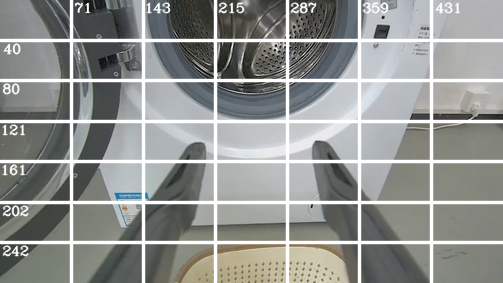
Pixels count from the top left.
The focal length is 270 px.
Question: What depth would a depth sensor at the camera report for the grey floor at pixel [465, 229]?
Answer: 26.8 inches

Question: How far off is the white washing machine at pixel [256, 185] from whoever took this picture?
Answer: 22.7 inches

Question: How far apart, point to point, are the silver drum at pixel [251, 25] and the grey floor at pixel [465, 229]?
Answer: 31.8 inches

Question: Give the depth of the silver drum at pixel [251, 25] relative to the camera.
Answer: 30.0 inches

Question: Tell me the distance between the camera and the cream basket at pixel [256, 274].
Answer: 19.7 inches

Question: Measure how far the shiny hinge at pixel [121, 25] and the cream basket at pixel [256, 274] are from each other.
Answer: 18.8 inches

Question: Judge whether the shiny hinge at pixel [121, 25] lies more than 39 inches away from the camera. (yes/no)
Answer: no

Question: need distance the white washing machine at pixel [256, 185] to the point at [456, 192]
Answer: 26.0 inches

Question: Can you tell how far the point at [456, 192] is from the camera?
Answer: 31.3 inches

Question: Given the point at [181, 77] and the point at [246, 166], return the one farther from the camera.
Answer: the point at [246, 166]

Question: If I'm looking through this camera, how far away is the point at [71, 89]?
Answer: 11.9 inches

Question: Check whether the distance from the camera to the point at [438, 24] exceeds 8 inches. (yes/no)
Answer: yes

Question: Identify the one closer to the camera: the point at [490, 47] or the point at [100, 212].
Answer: the point at [100, 212]

